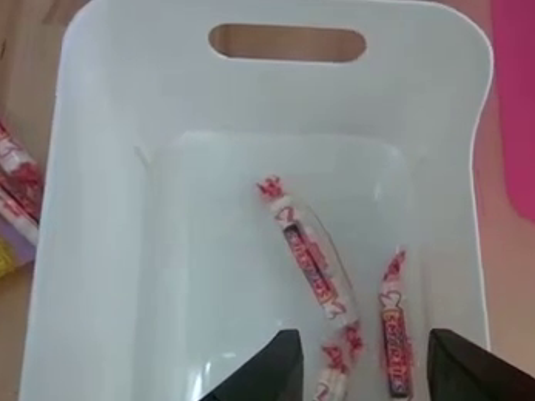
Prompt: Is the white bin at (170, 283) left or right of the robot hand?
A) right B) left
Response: B

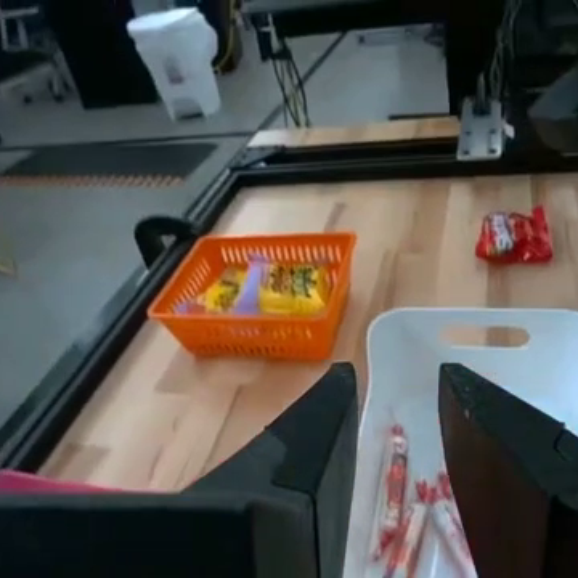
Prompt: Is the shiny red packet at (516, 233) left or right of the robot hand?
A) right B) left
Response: A

